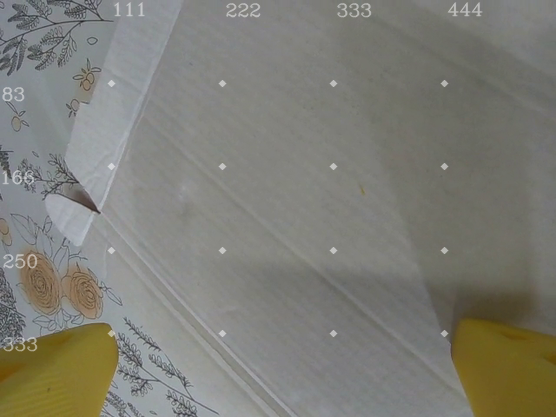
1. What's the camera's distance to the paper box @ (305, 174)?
11.1 centimetres
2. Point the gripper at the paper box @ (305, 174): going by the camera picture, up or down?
Up
